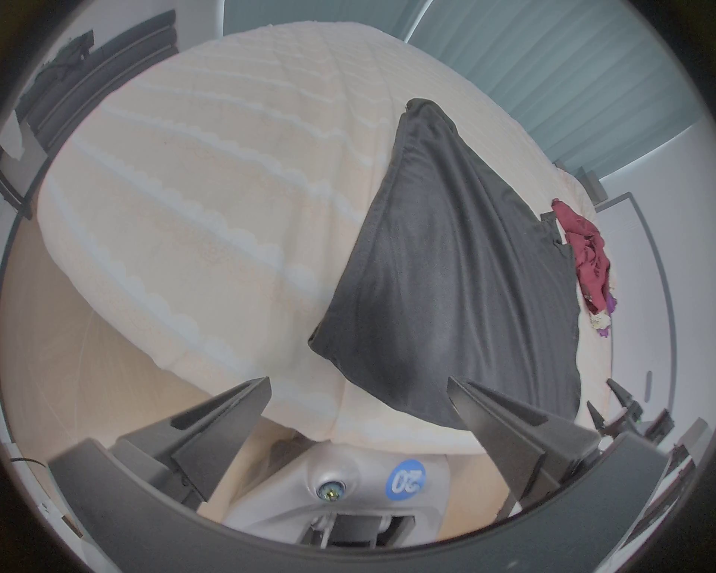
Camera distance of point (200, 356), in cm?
10.7 centimetres
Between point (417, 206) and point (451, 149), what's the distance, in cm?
16.1 centimetres
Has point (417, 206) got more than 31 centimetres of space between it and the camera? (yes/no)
no
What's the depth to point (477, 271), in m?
0.195 metres
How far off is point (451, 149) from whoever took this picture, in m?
0.239 metres
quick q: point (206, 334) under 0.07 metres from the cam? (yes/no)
no
